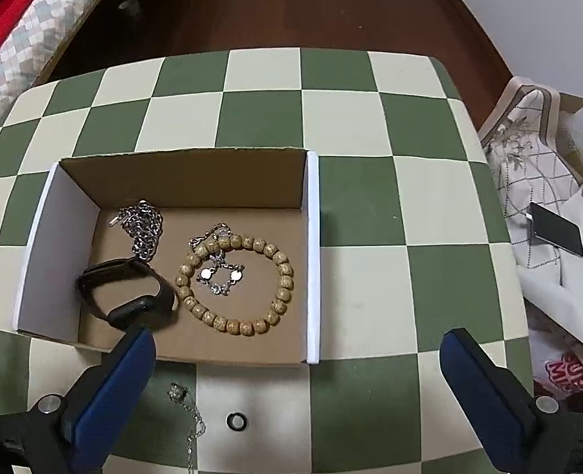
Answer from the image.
Prompt: i need the depth for the spot at (579, 294)
Response: 0.421 m

Prompt: How far from the green-and-cream checked table at pixel (355, 289) is the black wristband at pixel (144, 305)?
Response: 0.138 m

Prompt: I'd like the distance from the camera to the open cardboard box at pixel (38, 255).
Response: 0.171 m

Prompt: Are the camera and the phone at pixel (556, 230) separated by more than 0.8 m?
Response: no

Prompt: Looking at this photo, what's the depth of the spot at (551, 235)?
Response: 0.489 m

